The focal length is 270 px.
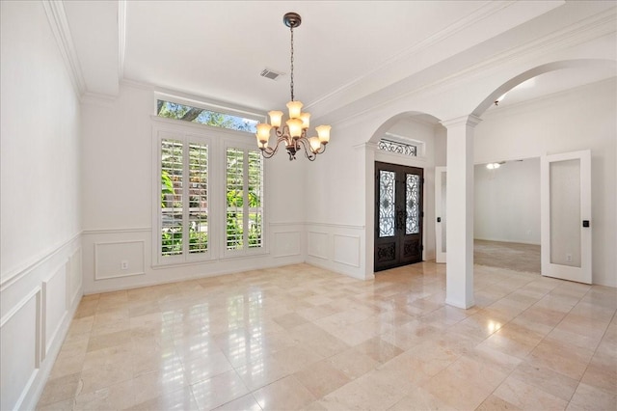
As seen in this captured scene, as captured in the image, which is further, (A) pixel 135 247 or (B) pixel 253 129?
(B) pixel 253 129

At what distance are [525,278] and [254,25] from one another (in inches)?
234

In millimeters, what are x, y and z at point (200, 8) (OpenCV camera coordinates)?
(-1086, -1973, 2668)

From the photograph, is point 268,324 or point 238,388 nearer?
point 238,388

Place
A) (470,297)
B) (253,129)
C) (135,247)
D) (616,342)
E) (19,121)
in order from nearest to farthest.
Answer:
(19,121), (616,342), (470,297), (135,247), (253,129)

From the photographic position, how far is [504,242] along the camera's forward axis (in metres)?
9.35

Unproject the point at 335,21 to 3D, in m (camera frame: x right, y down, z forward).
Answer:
(0.28, -1.96, 2.84)

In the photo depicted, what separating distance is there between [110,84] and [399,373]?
4863mm

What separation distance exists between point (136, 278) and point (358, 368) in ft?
12.5

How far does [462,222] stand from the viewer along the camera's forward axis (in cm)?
343

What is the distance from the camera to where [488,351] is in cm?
243

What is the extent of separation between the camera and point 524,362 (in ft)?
7.40

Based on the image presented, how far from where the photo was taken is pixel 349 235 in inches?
200

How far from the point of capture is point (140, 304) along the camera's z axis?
357 centimetres

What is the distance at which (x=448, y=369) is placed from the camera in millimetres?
2164

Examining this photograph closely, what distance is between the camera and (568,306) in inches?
138

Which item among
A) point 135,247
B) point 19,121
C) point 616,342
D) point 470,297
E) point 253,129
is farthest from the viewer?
point 253,129

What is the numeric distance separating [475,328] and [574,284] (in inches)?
123

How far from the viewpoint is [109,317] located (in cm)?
314

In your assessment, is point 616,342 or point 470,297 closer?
point 616,342

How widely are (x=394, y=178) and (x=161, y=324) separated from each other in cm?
493

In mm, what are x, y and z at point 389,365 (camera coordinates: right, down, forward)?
(678, 1328, 2219)

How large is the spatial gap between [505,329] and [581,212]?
3.34 meters
